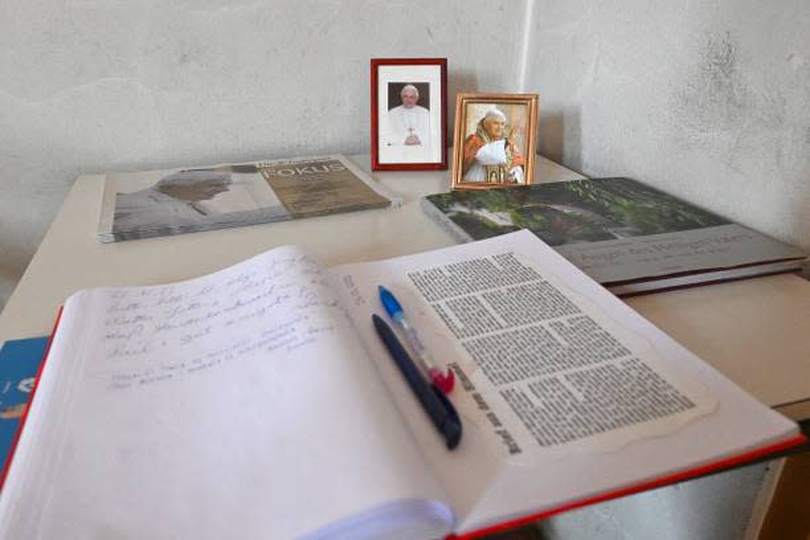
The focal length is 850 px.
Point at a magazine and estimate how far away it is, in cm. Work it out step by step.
Position in the image: (233, 195)
Edges: (101, 211), (379, 184)
Span in pixels = √((379 - 101)² + (211 - 184)²) = 279 px
True span ≈ 28.1 cm
Distance = focal length · true span / span in pixels = 850 · 28.1 / 279 = 85.6 cm
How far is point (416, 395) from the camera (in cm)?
54.9
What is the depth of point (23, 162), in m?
0.93
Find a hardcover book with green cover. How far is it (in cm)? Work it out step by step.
Position in the image: (618, 233)
Edges: (422, 199), (801, 262)
Span in pixels = √((801 - 422)² + (262 - 199)²) = 384 px
True span ≈ 33.8 cm
Distance = focal length · true span / span in pixels = 850 · 33.8 / 384 = 74.8 cm
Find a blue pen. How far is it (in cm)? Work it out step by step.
Position in the image: (422, 387)
Edges: (372, 315), (459, 441)
Span in pixels = √((459 - 372)² + (441 - 315)²) = 153 px
True span ≈ 9.7 cm
Distance = focal length · true span / span in pixels = 850 · 9.7 / 153 = 53.9 cm
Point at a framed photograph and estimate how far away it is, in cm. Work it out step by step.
Position in the image: (409, 114)
Edges: (409, 58), (409, 168)
Span in pixels = 168 - 58 = 110 px
True span ≈ 12.3 cm
Distance = focal length · true span / span in pixels = 850 · 12.3 / 110 = 95.0 cm
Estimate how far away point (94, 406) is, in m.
0.53
